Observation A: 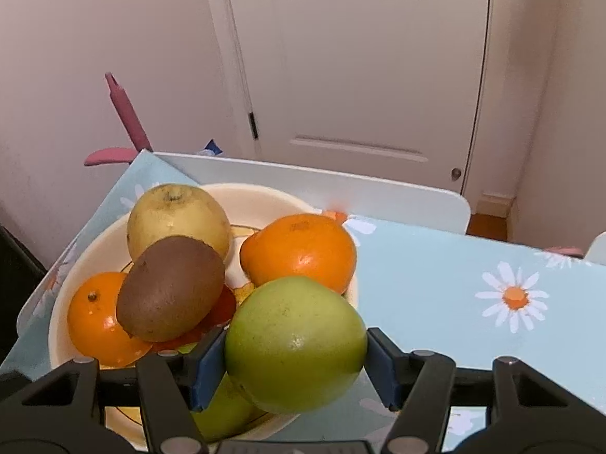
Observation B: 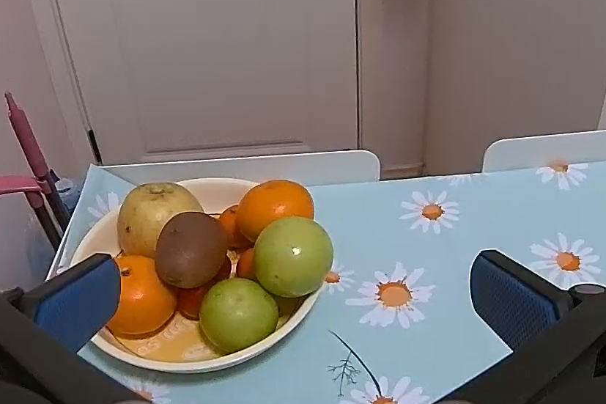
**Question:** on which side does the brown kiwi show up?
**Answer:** left

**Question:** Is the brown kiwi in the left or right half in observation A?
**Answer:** left

